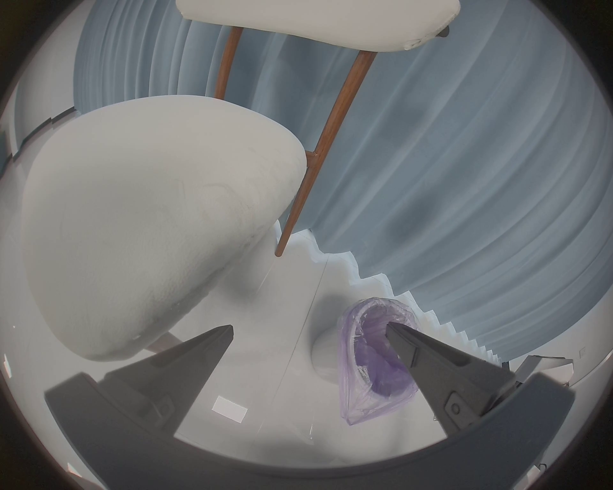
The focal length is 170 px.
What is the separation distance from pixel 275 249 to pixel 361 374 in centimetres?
49.8

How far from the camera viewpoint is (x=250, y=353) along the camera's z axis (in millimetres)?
408

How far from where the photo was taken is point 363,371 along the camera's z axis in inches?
10.60

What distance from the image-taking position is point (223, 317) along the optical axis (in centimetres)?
43.7

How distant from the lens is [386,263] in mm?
607

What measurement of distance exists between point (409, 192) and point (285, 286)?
539 millimetres

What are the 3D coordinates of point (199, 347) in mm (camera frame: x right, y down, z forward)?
(-49, 46, 60)

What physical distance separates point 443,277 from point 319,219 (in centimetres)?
61.2

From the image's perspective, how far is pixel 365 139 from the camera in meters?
0.409

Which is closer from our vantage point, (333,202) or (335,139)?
(335,139)

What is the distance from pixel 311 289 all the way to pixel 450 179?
0.596 m

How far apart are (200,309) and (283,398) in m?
0.350

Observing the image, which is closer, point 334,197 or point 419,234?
point 419,234

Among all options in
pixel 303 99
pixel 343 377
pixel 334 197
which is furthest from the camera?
pixel 334 197

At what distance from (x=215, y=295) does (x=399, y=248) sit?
25.03 inches

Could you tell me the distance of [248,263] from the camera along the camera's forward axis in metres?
0.574

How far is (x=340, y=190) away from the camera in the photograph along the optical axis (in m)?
0.561

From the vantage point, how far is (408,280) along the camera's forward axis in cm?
66.5

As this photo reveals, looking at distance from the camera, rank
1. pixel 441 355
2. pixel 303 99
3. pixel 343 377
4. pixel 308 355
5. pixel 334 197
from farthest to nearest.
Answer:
pixel 334 197
pixel 308 355
pixel 303 99
pixel 343 377
pixel 441 355

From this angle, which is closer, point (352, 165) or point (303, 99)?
point (303, 99)

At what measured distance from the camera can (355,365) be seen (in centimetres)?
27.2

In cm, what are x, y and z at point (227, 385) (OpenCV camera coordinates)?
(-20.9, 37.1, 33.1)

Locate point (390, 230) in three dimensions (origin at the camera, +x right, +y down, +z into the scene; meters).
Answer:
(0.315, -0.060, 0.579)
